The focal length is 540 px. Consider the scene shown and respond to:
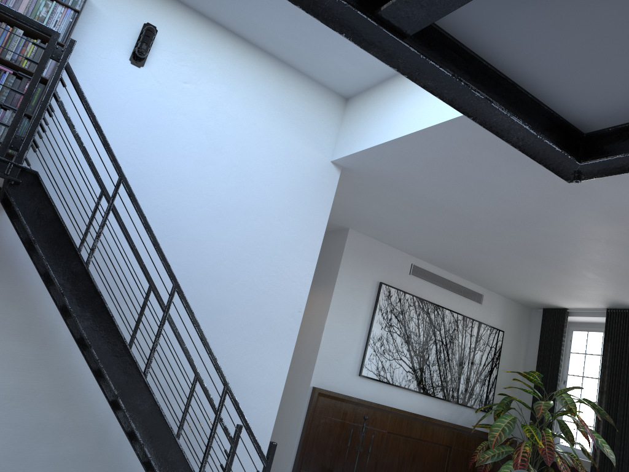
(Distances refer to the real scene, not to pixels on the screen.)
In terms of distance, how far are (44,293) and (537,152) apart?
364cm

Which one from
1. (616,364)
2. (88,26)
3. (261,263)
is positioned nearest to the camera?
(88,26)

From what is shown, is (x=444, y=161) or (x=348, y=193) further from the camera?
(x=348, y=193)

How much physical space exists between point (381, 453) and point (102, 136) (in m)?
5.67

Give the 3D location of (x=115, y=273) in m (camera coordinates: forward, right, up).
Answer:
(4.13, -1.51, -0.45)

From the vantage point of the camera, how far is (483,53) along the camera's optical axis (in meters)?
1.07

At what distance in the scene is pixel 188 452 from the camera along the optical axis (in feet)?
14.0

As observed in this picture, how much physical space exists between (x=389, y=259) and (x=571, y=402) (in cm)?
334

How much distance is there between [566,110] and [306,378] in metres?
6.15

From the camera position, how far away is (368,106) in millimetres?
5076

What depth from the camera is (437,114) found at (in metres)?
4.13

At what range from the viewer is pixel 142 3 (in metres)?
4.47

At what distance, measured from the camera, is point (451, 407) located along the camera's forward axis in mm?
7928

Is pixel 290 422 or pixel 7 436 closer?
pixel 7 436

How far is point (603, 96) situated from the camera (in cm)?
110

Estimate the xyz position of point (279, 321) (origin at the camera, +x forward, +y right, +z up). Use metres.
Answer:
(4.82, -0.31, -0.95)

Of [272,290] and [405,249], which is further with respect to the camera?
[405,249]

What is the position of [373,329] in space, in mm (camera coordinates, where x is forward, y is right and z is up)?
(7296, 786, -1548)

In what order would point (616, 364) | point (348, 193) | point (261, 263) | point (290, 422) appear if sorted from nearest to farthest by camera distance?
1. point (261, 263)
2. point (348, 193)
3. point (290, 422)
4. point (616, 364)

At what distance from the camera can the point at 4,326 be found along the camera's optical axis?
371 centimetres

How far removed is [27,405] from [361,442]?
411cm

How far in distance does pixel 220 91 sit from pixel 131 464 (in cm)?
306

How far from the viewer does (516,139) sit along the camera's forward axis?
1.19 m
